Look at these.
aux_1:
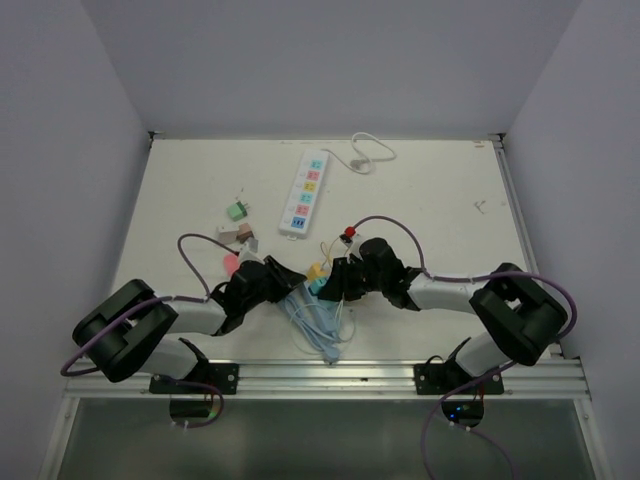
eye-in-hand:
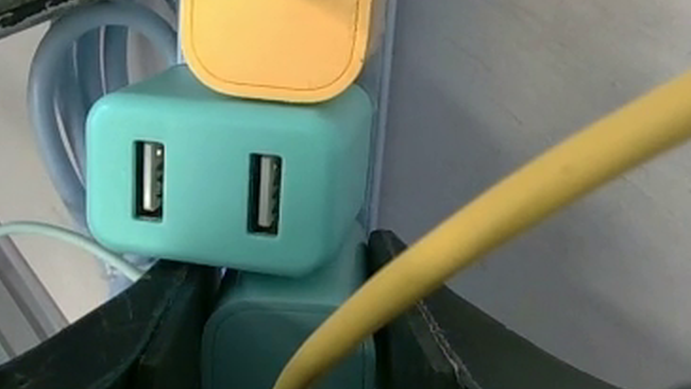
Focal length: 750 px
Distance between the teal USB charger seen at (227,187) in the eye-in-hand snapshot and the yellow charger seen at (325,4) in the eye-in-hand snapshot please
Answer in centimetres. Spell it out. Three centimetres.
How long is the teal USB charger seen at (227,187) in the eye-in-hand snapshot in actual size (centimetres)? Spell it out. Four centimetres.
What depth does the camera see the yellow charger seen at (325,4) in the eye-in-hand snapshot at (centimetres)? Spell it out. Ten centimetres.
